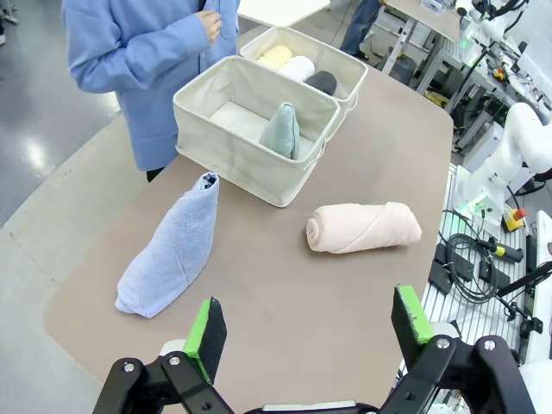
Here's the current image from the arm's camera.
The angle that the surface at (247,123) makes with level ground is 1 deg.
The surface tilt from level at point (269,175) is 88 deg.
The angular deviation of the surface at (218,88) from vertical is 7 deg.
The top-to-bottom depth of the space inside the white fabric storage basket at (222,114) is 5.1 in.
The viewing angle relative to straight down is 34 deg.
